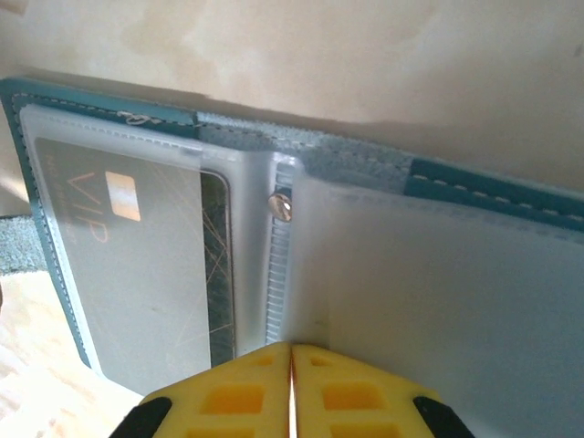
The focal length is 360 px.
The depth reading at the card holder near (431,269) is 0.07 m.
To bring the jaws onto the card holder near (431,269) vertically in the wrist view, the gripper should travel 0.04 m up.
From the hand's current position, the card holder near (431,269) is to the right.
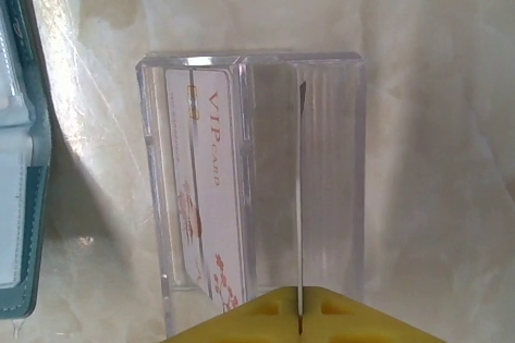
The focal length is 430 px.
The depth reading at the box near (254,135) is 0.18 m.
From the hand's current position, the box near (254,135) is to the left.
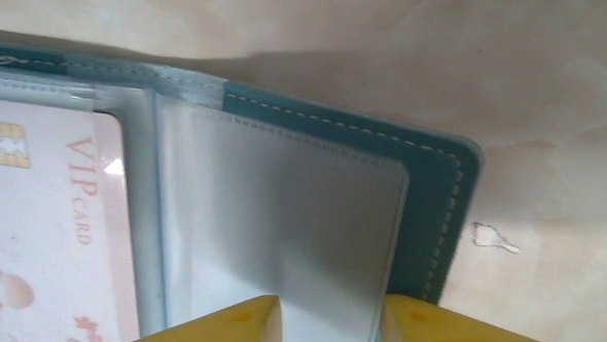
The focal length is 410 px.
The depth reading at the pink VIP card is 0.11 m.
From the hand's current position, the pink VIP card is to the left.
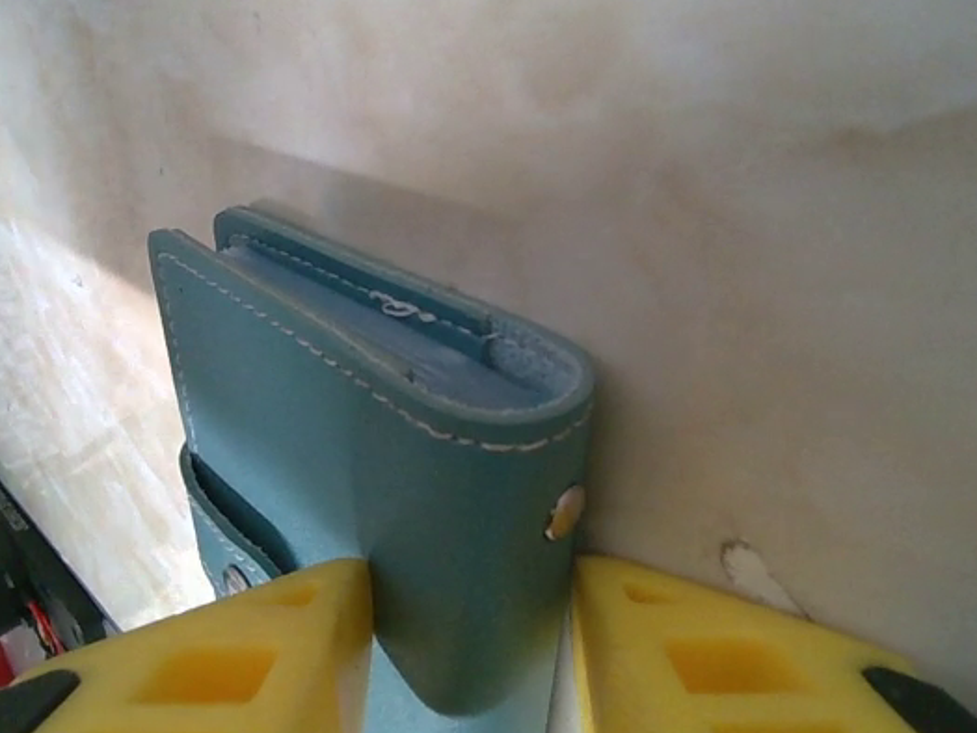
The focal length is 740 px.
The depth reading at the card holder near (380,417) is 0.08 m.
